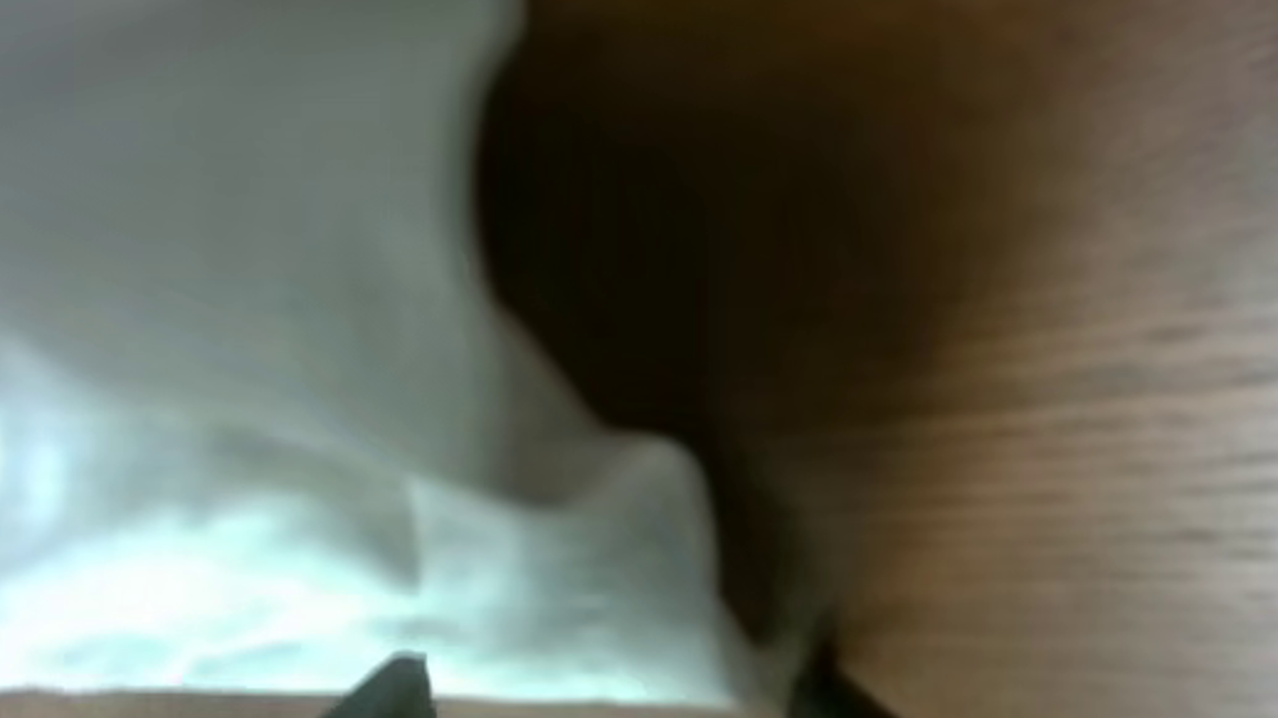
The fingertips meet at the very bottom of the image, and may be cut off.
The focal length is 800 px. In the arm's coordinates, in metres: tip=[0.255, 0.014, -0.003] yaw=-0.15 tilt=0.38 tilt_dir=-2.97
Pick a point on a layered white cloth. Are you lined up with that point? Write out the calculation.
Layered white cloth: pixel (218, 465)
Spot straight below the gripper: (633, 643)
Offset right in the image ≈ -0.065 m
Offset up in the image ≈ 0.009 m
Image right, in the arm's axes = (cos(yaw), sin(yaw)) = (cos(-0.15), sin(-0.15)) = (0.989, -0.149)
Image up, in the arm's axes = (-sin(yaw), cos(yaw)) = (0.149, 0.989)
Move = offset right × image right + offset up × image up = -0.065 × (0.989, -0.149) + 0.009 × (0.149, 0.989) = (-0.063, 0.019) m
Goal = tip + move = (0.255, 0.014) + (-0.063, 0.019) = (0.192, 0.033) m
Distance to move = √((-0.063)² + 0.019²) = 0.066 m
Lined up (within 0.02 m)? 0.066 ≥ 0.02, so no
